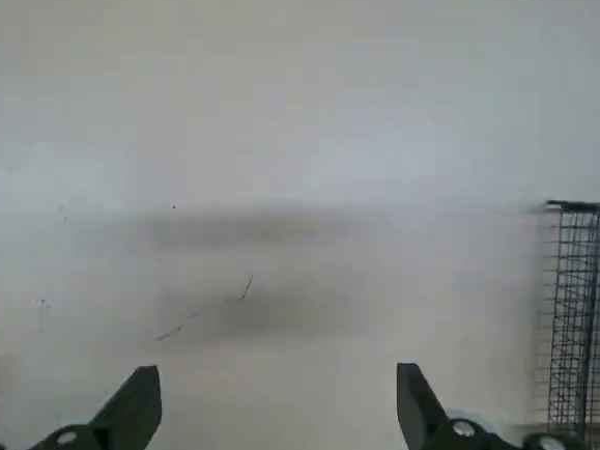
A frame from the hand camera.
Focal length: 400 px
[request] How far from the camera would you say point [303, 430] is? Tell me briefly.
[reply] Somewhere near 15 inches.
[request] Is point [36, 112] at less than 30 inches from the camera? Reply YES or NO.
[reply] YES.
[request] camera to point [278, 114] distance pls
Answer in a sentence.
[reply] The depth is 14 inches.
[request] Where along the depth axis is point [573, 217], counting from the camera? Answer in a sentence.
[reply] That's 13 inches.
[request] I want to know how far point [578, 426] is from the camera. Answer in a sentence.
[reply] Point [578, 426] sits about 13 inches away.
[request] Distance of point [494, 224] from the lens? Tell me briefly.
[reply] Roughly 13 inches.
